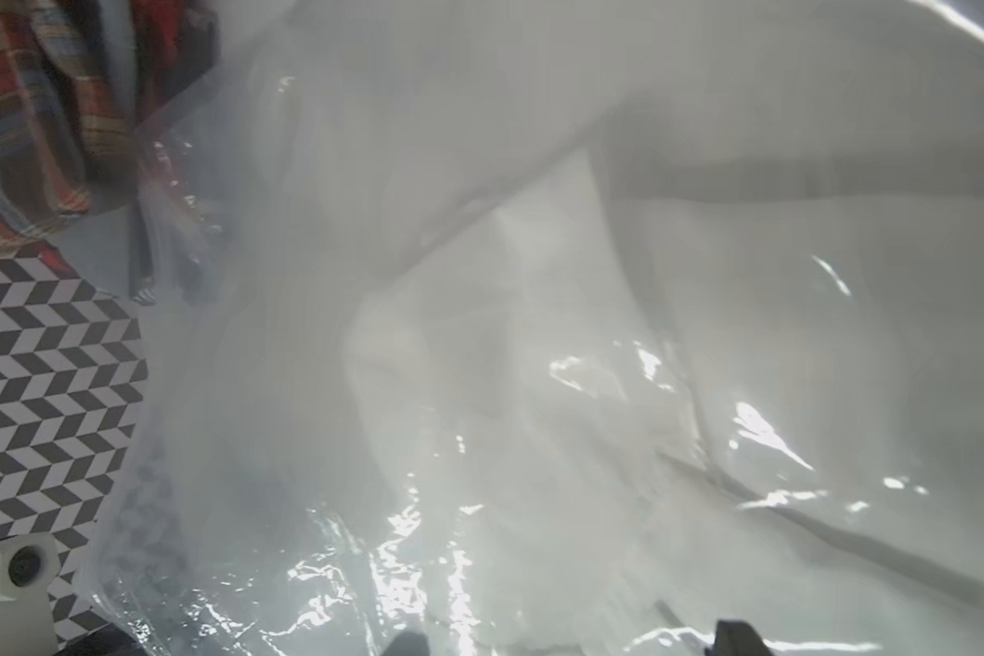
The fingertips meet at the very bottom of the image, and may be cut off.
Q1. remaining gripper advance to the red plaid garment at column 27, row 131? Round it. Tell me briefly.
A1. Close to 10 inches.

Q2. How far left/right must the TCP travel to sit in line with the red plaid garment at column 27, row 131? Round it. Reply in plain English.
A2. Roughly 11 inches left for the red plaid garment at column 27, row 131.

